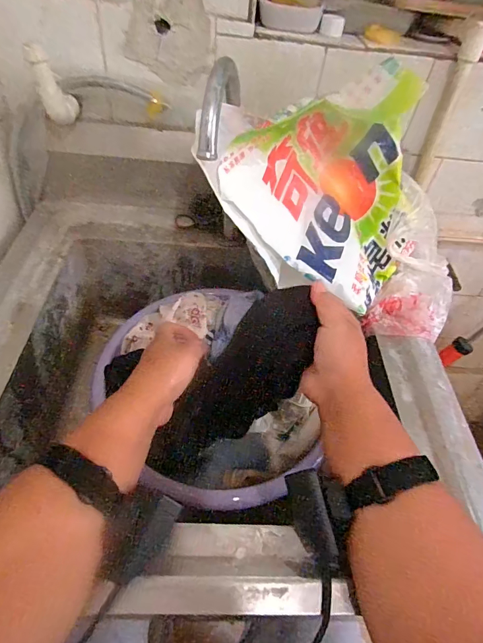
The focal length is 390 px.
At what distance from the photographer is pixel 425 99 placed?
56.0 cm

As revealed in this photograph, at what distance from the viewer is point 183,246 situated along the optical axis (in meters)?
0.631

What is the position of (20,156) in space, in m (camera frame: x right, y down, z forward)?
(-0.332, -0.249, 0.584)

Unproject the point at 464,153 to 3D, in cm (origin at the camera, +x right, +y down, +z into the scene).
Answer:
(35.0, -26.4, 60.9)

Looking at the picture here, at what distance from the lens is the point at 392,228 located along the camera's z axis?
532 millimetres

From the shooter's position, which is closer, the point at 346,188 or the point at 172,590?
the point at 172,590

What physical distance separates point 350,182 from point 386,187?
0.165 feet

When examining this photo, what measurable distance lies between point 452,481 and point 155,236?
513 millimetres

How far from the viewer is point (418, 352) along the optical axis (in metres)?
0.495

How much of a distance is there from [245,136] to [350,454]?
349 mm

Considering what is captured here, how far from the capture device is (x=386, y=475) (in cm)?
32.1

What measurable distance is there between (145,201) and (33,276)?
0.717ft

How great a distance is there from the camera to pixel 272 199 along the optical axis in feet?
1.655

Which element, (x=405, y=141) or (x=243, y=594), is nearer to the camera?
(x=243, y=594)

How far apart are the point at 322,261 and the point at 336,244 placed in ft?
0.110

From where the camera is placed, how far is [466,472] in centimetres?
39.8

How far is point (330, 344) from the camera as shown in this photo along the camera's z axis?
371 mm

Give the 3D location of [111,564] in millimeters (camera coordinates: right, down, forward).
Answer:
(-102, 190, 302)

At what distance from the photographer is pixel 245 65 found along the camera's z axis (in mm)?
535

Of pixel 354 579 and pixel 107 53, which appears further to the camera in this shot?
pixel 107 53

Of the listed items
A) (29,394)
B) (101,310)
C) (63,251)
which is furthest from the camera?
(101,310)

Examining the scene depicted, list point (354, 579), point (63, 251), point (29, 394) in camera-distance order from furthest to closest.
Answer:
point (63, 251)
point (29, 394)
point (354, 579)

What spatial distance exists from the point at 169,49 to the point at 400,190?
0.367 metres
